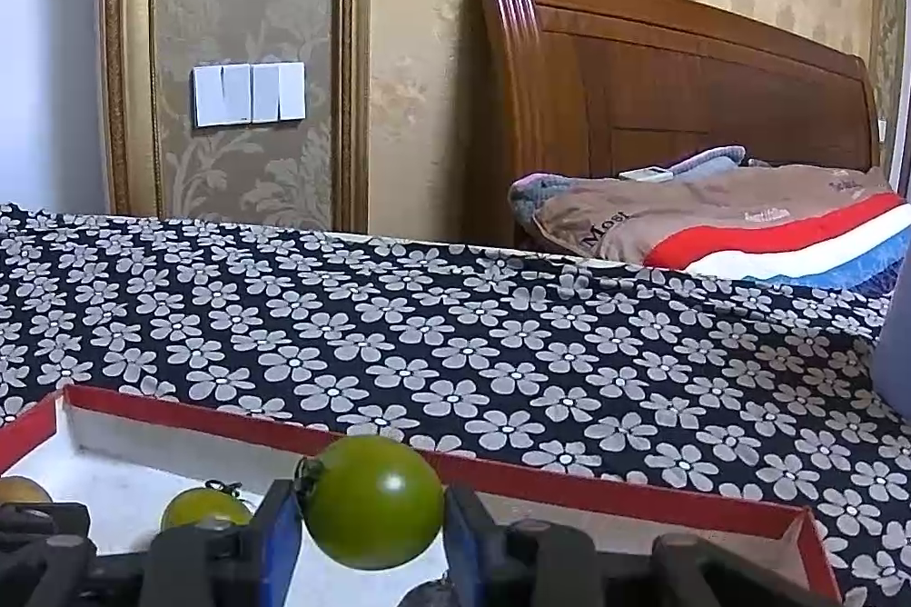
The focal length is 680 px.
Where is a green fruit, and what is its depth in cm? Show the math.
Location: (368, 494)
Endpoints: (371, 436), (371, 569)
Size in pixels = 569 - 436 = 133 px
Real size ~ 2.8 cm
Distance = focal length * real size / size in pixels = 680 * 2.8 / 133 = 14.3 cm
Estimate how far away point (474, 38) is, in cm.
115.7
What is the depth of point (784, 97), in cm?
153.2
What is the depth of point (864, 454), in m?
0.30
